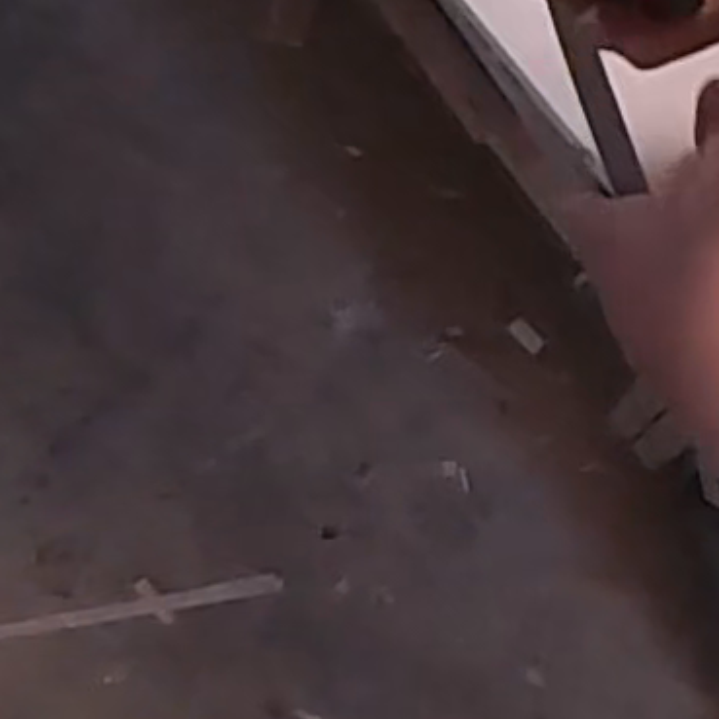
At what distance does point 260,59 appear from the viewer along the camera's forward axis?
1445mm

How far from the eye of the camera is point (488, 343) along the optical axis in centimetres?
138.3

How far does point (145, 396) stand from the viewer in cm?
139.9

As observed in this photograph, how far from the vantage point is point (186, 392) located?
139.8 cm

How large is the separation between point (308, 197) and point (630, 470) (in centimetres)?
49.5

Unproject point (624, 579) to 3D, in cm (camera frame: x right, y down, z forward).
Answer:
(30.0, 24.9, 133.8)

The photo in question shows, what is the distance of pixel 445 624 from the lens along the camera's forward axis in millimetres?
1342

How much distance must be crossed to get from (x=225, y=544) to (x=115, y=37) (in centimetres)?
63.4

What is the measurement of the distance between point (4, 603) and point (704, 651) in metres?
0.781

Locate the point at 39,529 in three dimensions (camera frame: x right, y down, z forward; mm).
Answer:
(-360, 191, 1384)

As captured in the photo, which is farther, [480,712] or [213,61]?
[213,61]

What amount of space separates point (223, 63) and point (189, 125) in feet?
0.287

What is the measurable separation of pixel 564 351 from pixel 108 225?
55.8 centimetres

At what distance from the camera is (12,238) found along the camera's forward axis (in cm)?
143.6

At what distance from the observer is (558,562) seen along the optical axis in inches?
53.22

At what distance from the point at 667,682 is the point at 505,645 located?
0.181 m

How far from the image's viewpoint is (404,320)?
1394 millimetres

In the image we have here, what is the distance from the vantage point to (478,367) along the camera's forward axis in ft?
4.531

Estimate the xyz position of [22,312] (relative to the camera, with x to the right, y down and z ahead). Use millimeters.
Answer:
(-391, -55, 1420)
